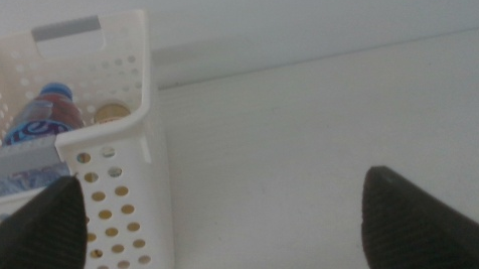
Right now, the bottle at pixel x=49, y=117 is 32.0 cm from the gripper tips.
